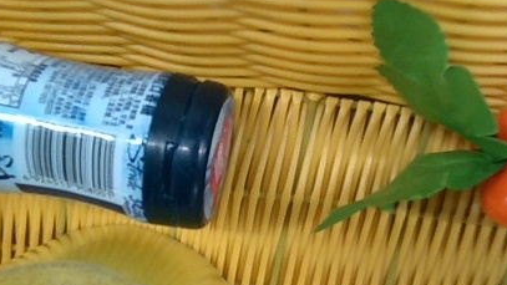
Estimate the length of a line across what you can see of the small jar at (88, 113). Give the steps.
Physical size ~ 4.0 cm
Edges: (73, 198), (97, 66)
Apparent size = sqrt((97 - 73)**2 + (198 - 66)**2) = 134 px
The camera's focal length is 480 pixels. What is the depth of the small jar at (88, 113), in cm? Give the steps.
Distance from the camera = focal length * physical size / apparent size = 480 * 4.0 / 134 = 14.3 cm
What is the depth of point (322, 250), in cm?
18.9
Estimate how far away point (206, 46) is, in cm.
15.4
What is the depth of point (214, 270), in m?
0.192
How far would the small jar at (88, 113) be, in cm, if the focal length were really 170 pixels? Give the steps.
Distance from the camera = focal length * physical size / apparent size = 170 * 4.0 / 134 = 5.1 cm
